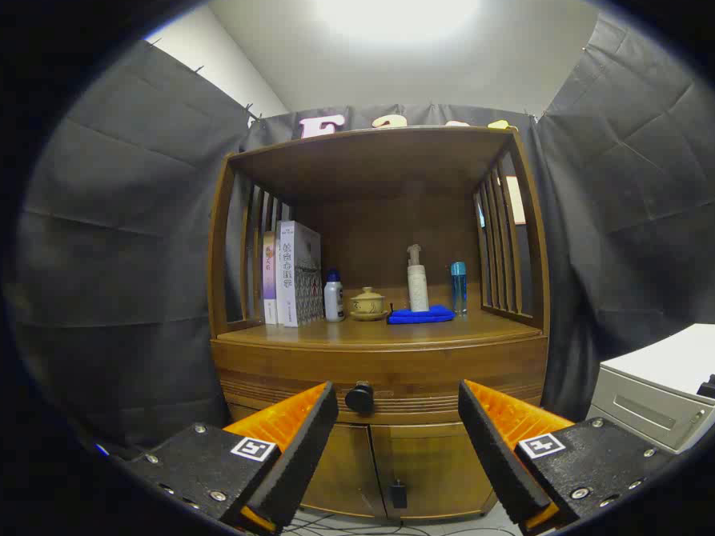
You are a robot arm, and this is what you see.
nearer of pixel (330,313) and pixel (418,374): Pixel (418,374).
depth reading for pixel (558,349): 105 centimetres.
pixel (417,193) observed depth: 70 centimetres.
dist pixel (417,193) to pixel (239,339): 61 centimetres.
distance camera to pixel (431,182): 62 centimetres.
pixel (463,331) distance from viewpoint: 39 centimetres.
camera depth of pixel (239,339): 40 centimetres.
